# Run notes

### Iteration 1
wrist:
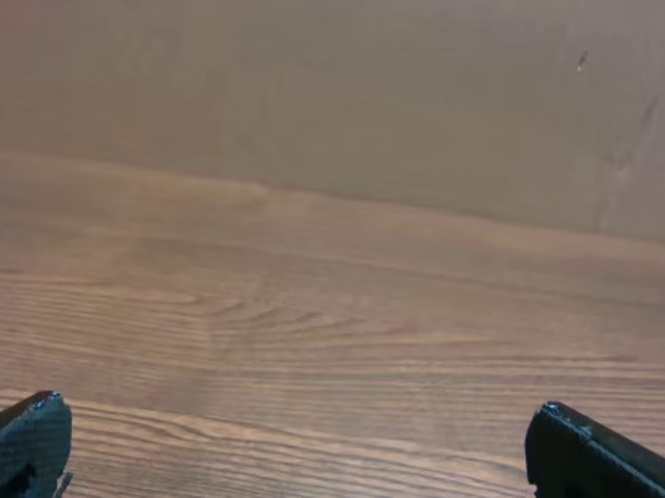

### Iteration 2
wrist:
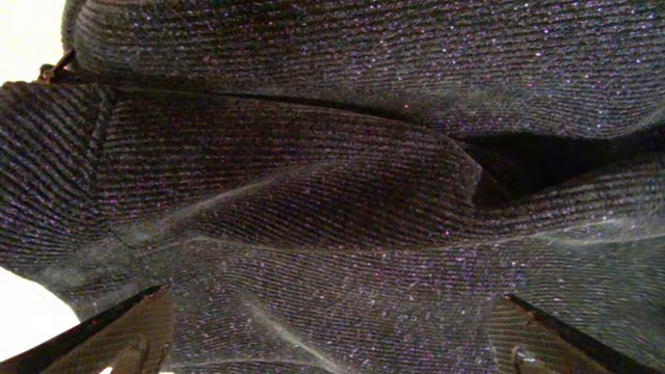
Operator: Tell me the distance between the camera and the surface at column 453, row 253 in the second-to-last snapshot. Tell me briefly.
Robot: 534 millimetres, roughly.

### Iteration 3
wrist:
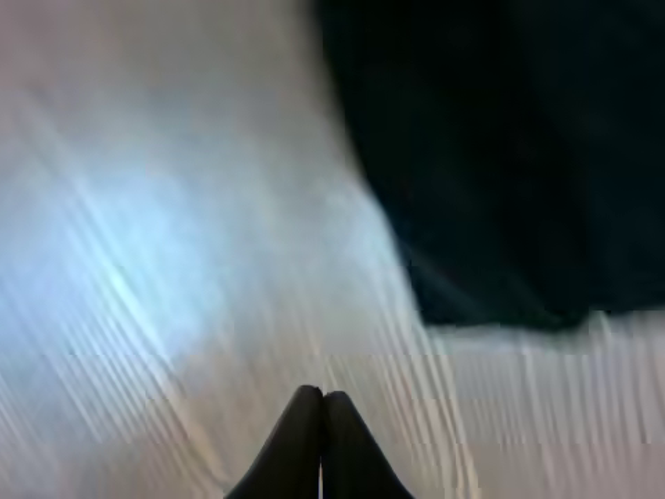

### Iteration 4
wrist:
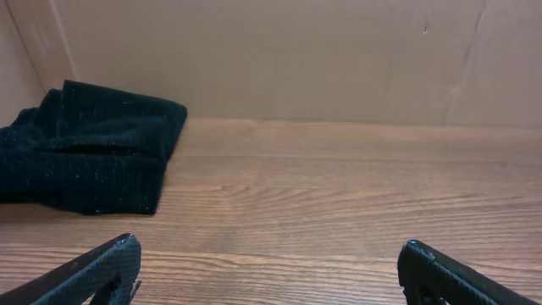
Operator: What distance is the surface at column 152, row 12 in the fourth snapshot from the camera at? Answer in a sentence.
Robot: The camera is 525 millimetres from the surface at column 152, row 12 in the fourth snapshot.
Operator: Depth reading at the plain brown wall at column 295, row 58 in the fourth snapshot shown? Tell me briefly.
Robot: Estimated at 562 millimetres.
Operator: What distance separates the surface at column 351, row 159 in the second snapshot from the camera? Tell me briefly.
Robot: Close to 110 millimetres.
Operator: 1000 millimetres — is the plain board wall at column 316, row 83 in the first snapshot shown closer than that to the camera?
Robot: Yes.
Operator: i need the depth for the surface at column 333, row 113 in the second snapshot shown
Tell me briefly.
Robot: Close to 108 millimetres.
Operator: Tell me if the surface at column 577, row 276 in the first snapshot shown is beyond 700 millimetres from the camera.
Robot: No.
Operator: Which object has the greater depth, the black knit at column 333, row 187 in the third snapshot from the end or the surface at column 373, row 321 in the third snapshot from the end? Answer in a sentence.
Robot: The surface at column 373, row 321 in the third snapshot from the end is the farther one.
